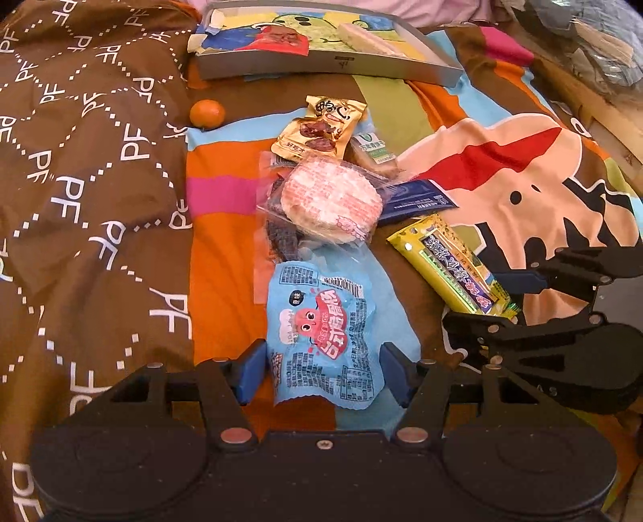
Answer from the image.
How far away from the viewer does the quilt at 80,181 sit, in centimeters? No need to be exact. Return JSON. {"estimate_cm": 16}
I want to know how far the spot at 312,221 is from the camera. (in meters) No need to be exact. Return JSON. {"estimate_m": 0.19}
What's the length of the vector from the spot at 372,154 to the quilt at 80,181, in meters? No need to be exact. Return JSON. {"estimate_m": 0.25}
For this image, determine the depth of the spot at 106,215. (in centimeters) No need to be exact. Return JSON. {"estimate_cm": 17}
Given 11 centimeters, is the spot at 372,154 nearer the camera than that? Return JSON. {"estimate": false}
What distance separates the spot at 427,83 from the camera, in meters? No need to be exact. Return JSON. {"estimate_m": 0.33}
